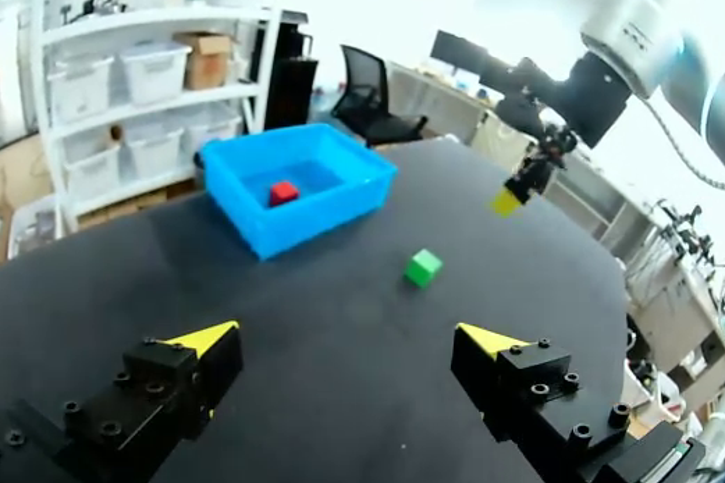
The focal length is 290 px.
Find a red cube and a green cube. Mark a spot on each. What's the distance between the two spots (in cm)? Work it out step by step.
Red cube: pixel (285, 194), depth ~ 37.8 cm
Green cube: pixel (420, 267), depth ~ 34.0 cm
Offset in the image plane ~ 19.1 cm
Depth offset = 37.8 - 34.0 = 3.8 cm
Total distance = sqrt(offset in the image plane**2 + depth offset**2) = sqrt(19.1**2 + 3.8**2) = 19.5 cm
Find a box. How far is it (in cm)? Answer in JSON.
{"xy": [253, 228], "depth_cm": 30.3}
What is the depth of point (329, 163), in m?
0.506
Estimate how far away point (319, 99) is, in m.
2.002
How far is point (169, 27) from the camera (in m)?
1.121
